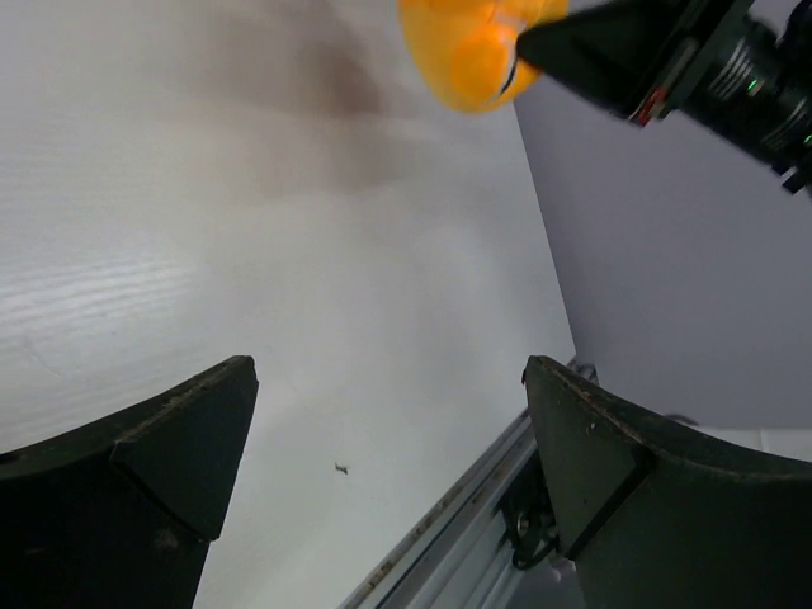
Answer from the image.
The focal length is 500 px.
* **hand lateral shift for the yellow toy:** right by 3.5 centimetres
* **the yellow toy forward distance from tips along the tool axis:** 20.9 centimetres
